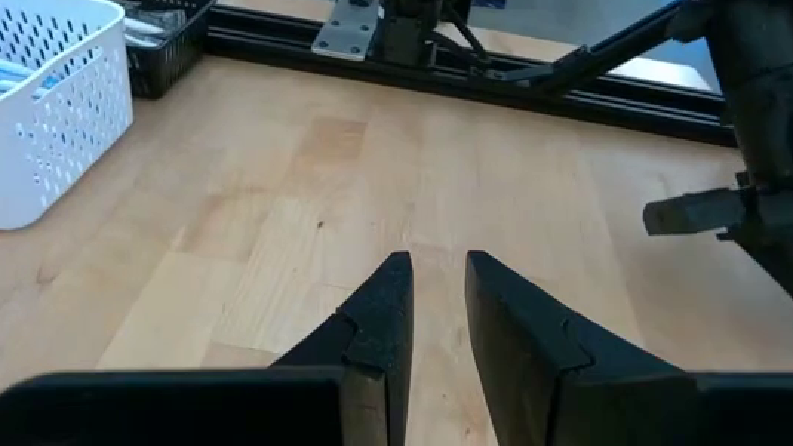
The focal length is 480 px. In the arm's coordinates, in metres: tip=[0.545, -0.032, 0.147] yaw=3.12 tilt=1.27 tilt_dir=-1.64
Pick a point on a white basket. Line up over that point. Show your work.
White basket: pixel (5, 154)
Going straight down, the gripper lands: below the picture
Offset right in the picture ≈ -0.196 m
Offset up in the picture ≈ 0.123 m
Picture right, in the arm's axes = (cos(yaw), sin(yaw)) = (cos(3.12), sin(3.12)) = (-1.000, 0.022)
Picture up, in the arm's axes = (-sin(yaw), cos(yaw)) = (-0.022, -1.000)
Move = offset right × picture right + offset up × picture up = -0.196 × (-1.000, 0.022) + 0.123 × (-0.022, -1.000) = (0.193, -0.127) m
New position = tip + move = (0.545, -0.032) + (0.193, -0.127) = (0.738, -0.159) m
Distance to move = √(0.193² + (-0.127)²) = 0.231 m
Lined up to begin with (within 0.02 m)? 0.231 ≥ 0.02, so no
